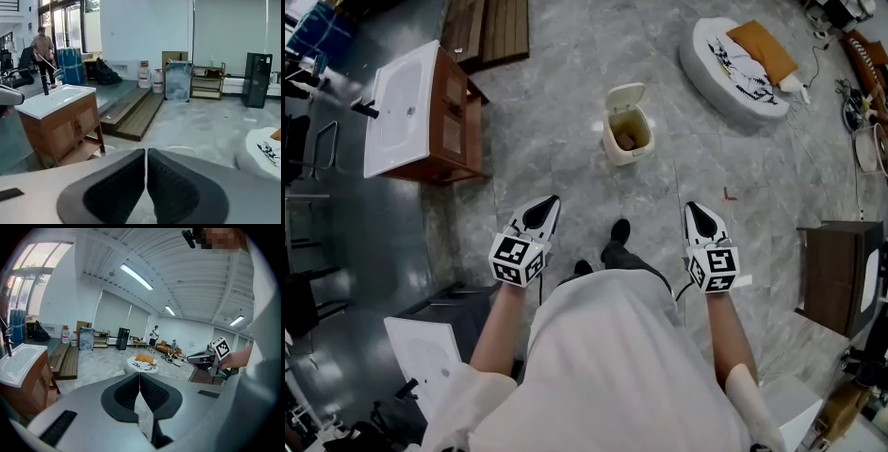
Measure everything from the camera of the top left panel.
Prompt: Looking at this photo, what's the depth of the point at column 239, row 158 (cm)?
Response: about 117.4 cm

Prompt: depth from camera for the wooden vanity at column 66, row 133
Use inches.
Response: about 40.3 in

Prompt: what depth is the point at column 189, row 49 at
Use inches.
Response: about 106.1 in

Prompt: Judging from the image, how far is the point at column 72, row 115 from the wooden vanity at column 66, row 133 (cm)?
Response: about 14.9 cm

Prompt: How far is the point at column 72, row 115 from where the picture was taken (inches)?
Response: about 41.4 in

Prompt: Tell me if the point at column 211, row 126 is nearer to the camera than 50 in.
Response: no

